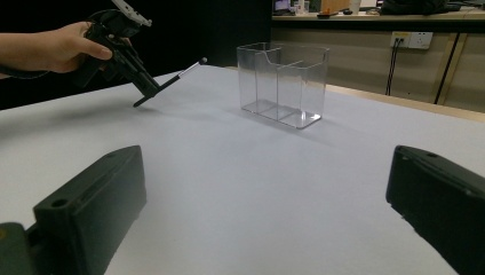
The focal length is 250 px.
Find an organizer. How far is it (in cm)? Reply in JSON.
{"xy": [281, 69], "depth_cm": 32.7}
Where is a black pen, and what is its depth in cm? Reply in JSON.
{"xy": [164, 85], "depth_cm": 43.0}
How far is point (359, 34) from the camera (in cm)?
138.1
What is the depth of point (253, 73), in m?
0.37
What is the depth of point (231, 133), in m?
0.35
